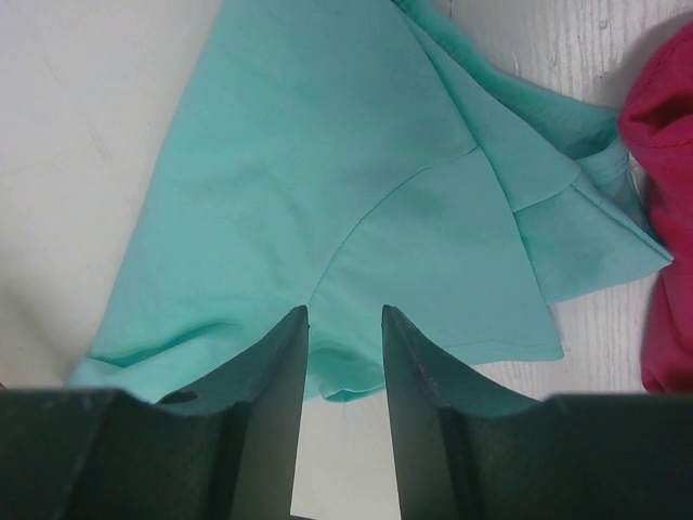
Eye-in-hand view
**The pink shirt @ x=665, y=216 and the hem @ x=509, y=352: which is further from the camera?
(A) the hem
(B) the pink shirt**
A

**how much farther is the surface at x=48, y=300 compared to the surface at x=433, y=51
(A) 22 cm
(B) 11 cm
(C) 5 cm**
A

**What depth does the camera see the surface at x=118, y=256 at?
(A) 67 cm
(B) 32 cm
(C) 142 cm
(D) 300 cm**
B

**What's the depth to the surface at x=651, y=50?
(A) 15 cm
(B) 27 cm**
A

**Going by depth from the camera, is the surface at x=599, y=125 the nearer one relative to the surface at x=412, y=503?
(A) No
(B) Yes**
A

